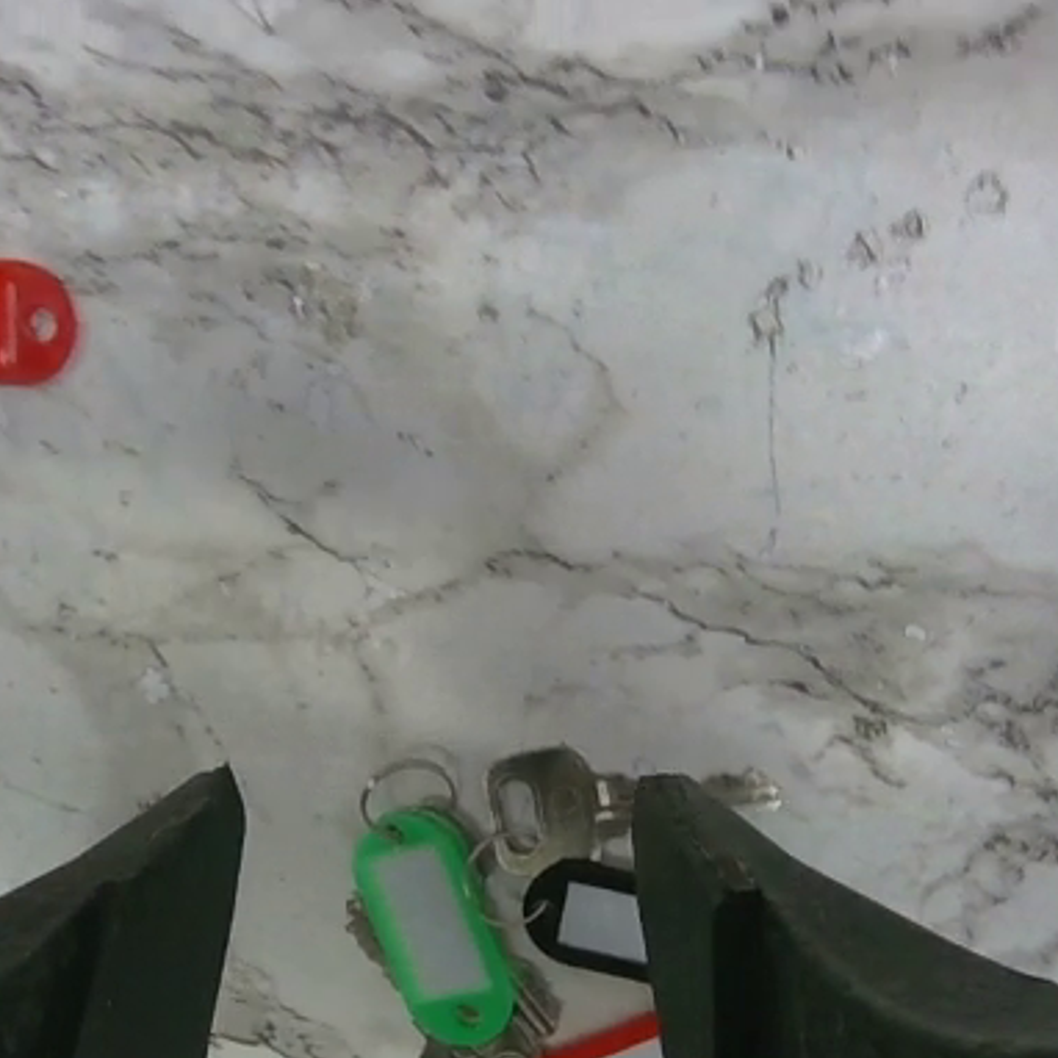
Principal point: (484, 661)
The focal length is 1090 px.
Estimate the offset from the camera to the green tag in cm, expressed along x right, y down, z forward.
(-1.3, 4.1, 20.7)
